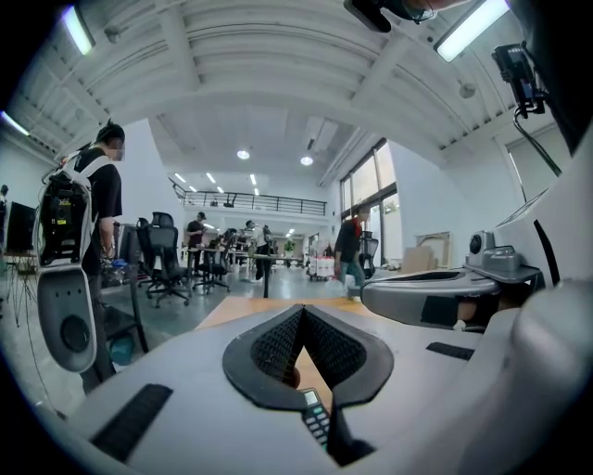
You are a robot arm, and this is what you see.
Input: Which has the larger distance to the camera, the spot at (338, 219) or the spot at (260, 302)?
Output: spot at (338, 219)
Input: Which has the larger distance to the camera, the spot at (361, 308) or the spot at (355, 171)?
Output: spot at (355, 171)
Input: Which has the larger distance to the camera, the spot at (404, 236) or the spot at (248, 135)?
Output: spot at (248, 135)
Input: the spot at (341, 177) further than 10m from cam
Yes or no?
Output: No.
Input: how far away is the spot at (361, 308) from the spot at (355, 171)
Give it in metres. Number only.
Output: 5.82
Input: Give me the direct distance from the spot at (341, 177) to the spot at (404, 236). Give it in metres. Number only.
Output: 4.43
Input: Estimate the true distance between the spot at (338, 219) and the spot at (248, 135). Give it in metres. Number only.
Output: 5.06
